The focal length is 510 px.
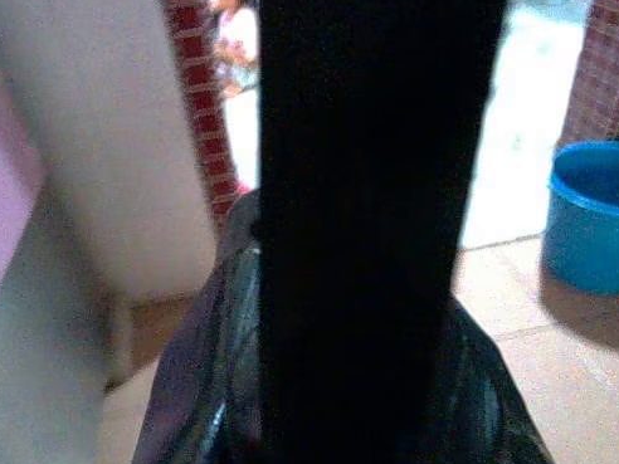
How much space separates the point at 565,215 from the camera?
3.553 ft

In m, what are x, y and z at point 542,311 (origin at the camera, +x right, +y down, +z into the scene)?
(0.496, 0.168, 1.143)

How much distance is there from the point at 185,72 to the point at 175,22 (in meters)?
0.088

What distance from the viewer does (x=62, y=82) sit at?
0.867 metres

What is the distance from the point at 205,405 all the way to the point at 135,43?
0.912 m

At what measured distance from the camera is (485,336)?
7.2 centimetres

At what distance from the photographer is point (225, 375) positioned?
0.061 m

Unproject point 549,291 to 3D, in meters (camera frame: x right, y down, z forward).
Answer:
(0.531, 0.130, 1.188)

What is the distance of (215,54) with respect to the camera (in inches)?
35.37

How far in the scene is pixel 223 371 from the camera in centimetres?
6.2

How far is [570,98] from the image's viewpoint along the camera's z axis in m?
1.330

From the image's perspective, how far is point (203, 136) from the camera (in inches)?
38.61

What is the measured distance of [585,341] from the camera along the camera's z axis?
107.5cm

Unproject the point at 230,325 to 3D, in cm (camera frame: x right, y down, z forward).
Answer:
(-1.0, 1.2, 6.6)

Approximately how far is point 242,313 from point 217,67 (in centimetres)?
91.2
